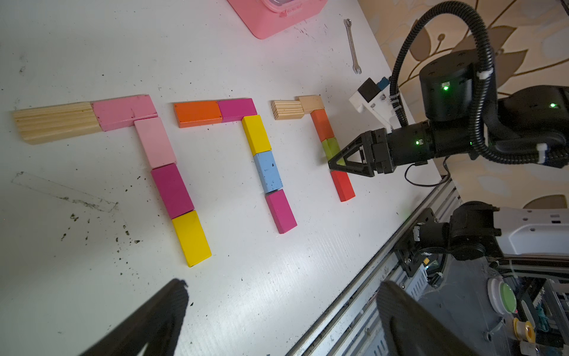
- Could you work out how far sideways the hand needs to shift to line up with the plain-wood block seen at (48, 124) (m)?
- 0.244 m to the left.
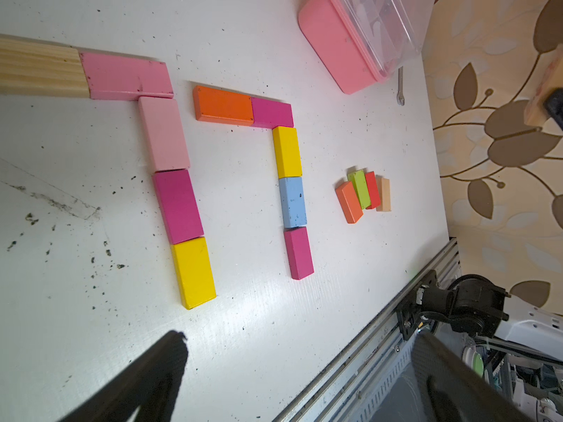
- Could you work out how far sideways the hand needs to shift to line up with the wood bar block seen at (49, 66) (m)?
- 0.178 m to the left.
